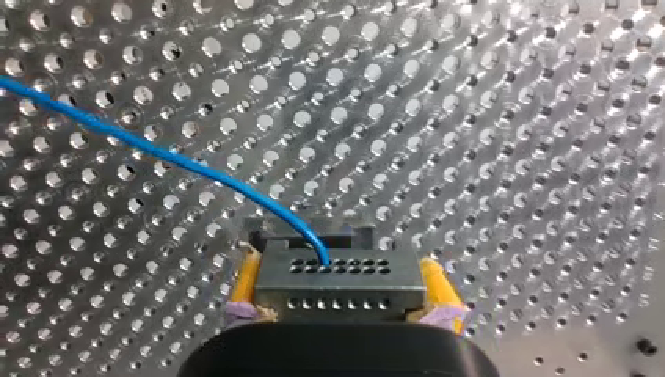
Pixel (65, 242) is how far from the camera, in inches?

10.9 inches

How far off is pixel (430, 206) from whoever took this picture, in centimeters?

27.6 centimeters

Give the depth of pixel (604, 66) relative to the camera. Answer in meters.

0.249 meters

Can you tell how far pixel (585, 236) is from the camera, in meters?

0.287 meters

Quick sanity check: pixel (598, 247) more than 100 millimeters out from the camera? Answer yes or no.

yes

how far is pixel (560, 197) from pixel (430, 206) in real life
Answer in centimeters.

7.6 centimeters

